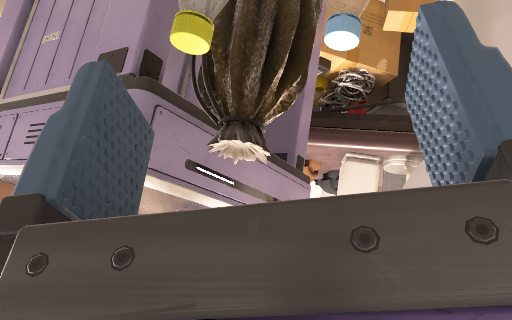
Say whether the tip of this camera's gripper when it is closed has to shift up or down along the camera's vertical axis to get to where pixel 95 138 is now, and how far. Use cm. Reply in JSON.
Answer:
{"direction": "down", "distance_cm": 2.1}

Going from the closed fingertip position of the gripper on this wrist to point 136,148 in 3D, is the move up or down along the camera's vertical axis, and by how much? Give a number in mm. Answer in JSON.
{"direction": "down", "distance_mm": 23}

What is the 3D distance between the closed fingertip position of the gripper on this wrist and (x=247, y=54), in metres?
0.30

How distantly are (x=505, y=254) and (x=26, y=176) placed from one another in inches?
4.10

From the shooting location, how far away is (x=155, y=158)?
0.54m

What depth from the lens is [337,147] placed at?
1.34 m

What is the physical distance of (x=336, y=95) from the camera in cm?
148.3

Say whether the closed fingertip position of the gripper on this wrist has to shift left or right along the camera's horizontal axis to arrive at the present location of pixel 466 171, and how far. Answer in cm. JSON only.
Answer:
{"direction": "right", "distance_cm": 4.4}

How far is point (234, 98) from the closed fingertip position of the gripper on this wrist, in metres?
0.30

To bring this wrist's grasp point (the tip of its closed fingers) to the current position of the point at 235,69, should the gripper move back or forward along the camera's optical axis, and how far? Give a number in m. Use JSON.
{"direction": "forward", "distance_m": 0.285}

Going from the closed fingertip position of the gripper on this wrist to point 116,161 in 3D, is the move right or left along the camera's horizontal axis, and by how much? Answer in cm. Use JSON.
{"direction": "left", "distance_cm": 4.6}

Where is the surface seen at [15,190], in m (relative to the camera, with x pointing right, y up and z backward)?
(-0.060, -0.008, -0.095)

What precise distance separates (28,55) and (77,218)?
0.91 meters

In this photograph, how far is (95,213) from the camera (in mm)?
105

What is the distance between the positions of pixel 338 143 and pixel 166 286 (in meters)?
1.30

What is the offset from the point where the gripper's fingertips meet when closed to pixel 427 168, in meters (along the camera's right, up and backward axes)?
(0.049, -0.030, 0.015)

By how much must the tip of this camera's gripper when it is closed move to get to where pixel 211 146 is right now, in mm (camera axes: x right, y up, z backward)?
(-55, -11, -321)

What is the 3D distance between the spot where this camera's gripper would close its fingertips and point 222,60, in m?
0.31

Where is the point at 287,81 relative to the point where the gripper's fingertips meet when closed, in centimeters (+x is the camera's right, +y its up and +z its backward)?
(3.3, 6.2, -30.3)

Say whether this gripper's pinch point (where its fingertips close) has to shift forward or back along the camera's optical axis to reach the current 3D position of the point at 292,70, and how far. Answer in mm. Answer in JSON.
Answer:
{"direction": "forward", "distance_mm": 302}
